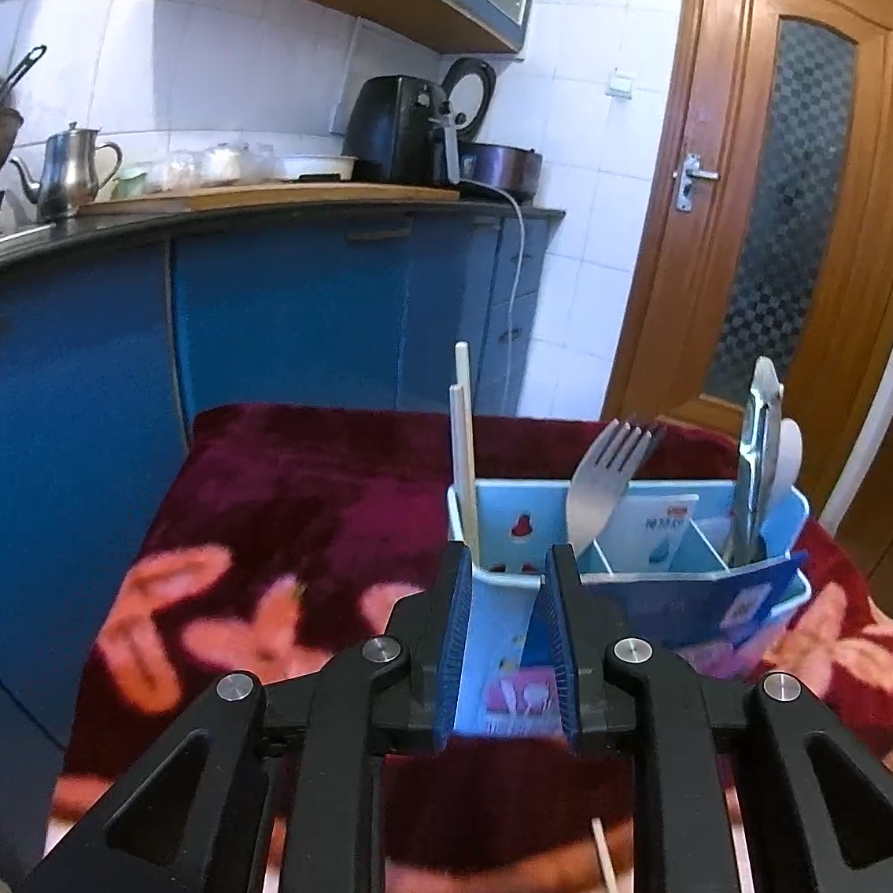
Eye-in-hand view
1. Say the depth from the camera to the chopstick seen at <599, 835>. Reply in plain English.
I'd say 15.7 cm.
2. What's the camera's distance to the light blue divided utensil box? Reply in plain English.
Close to 16.6 cm.
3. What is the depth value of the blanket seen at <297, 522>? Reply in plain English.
Depth: 31.2 cm.
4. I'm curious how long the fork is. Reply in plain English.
About 5.5 cm, I think.
